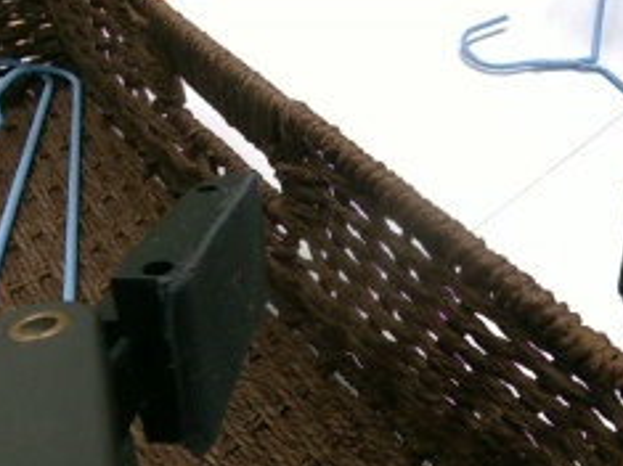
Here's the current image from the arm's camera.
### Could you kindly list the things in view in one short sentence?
There is a woven basket, wire hangers, a dark gripper and a white surface.

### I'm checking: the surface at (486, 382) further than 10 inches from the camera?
nope

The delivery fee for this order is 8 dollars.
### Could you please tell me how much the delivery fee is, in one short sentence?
The delivery fee is 8 dollars.

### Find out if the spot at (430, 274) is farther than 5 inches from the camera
yep

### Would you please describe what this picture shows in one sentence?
A dark gripper reaches into a woven basket on a white surface, with one wire hanger inside the basket and another lying outside it.

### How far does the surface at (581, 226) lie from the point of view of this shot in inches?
approximately 11.7 inches

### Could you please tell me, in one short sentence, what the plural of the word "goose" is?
The plural of "goose" is "geese".

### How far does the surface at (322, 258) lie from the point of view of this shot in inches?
approximately 8.3 inches

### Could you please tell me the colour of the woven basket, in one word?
Brown

